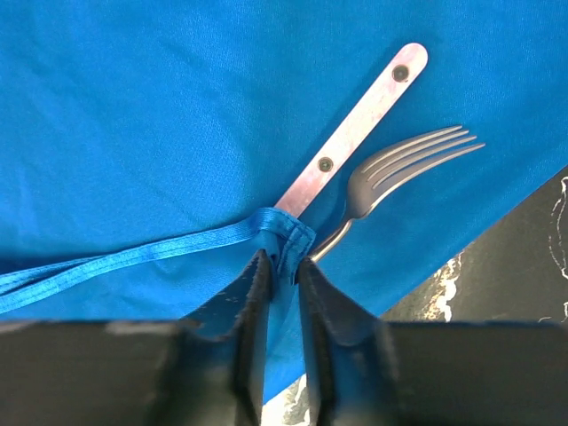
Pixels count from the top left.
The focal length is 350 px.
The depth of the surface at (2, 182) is 7 inches.
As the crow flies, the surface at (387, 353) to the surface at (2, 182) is 9 inches.
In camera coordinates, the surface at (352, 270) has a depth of 7 inches.
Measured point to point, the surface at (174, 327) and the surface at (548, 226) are 7 inches apart.
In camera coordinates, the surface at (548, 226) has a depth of 6 inches.
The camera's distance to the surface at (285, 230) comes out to 6 inches.
